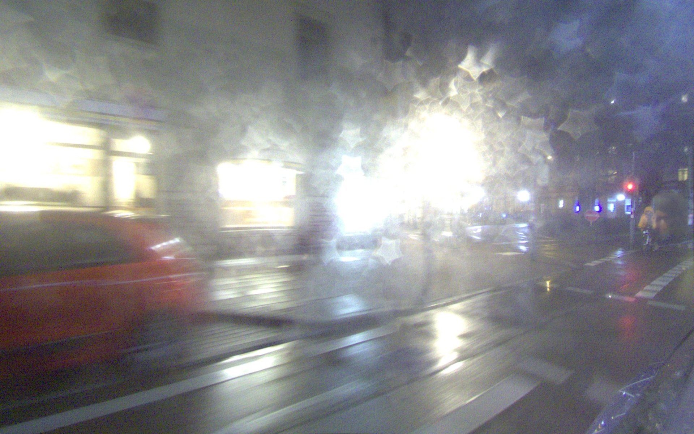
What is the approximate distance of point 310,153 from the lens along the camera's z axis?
11393 millimetres

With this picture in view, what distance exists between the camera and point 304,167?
11252 mm

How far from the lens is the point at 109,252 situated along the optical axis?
132 inches

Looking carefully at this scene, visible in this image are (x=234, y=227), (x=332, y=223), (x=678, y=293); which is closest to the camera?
(x=678, y=293)

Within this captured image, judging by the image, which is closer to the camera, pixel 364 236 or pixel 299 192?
pixel 299 192

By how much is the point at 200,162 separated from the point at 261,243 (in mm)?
2711

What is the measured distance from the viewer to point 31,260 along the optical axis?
9.65 ft

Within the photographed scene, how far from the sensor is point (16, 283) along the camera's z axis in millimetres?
2854

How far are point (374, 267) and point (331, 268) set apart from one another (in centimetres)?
99

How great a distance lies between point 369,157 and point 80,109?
8.25 metres

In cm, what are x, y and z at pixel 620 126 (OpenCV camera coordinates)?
(1827, -548, 2357)

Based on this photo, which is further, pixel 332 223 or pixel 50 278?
pixel 332 223

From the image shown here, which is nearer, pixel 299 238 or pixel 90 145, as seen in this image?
pixel 90 145

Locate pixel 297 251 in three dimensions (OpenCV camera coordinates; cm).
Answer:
(-130, 107, 1042)

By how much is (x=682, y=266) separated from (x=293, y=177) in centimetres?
1092

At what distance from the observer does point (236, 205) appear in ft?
34.5

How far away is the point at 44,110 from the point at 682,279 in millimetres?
14199

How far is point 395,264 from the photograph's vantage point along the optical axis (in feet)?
28.8

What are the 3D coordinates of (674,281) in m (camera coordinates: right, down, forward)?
(7.05, 1.40, 7.61)

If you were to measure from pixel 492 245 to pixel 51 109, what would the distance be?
14.2 m

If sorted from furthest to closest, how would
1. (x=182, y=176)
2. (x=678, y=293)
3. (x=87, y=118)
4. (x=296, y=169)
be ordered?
(x=296, y=169)
(x=182, y=176)
(x=87, y=118)
(x=678, y=293)

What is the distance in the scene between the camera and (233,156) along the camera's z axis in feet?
30.9

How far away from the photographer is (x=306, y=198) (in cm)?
1124
